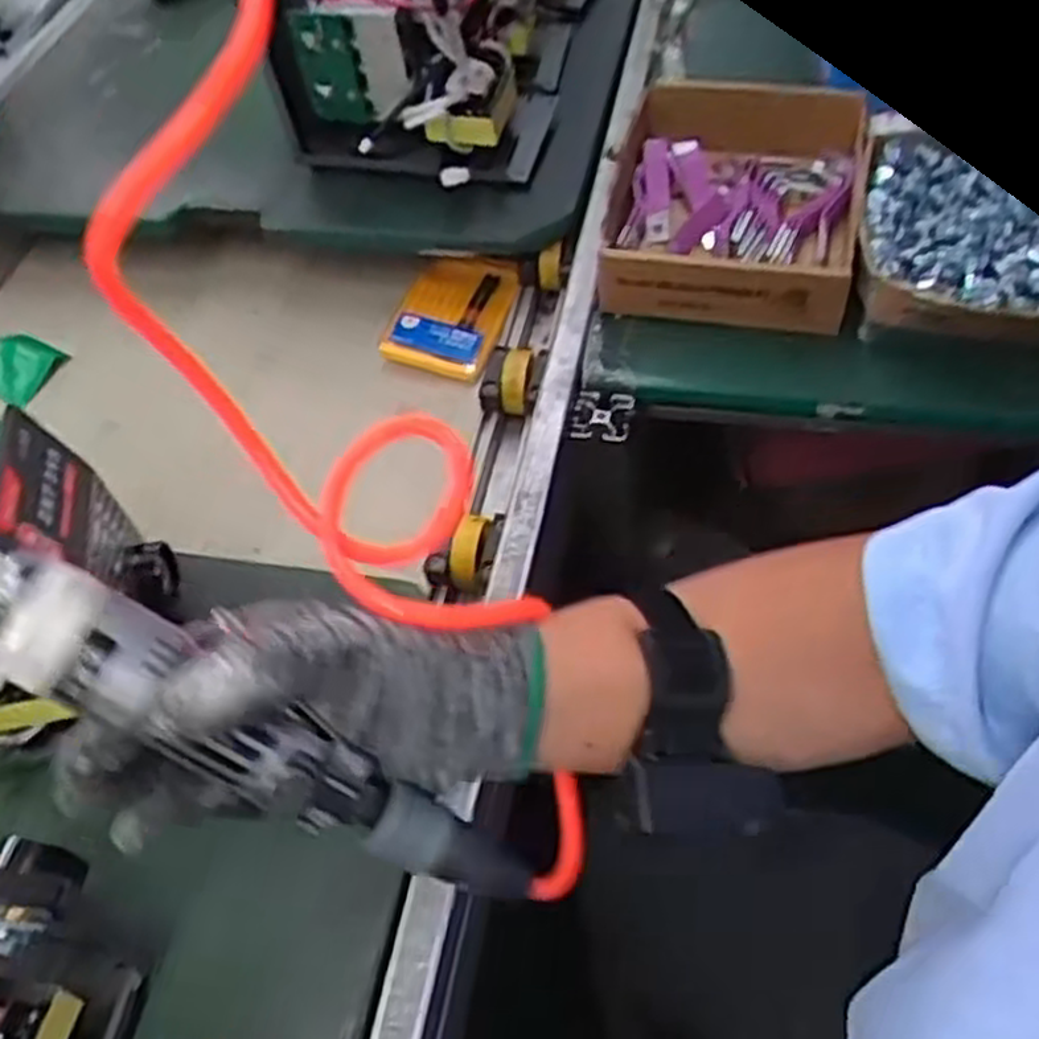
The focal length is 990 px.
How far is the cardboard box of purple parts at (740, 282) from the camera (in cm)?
75.8
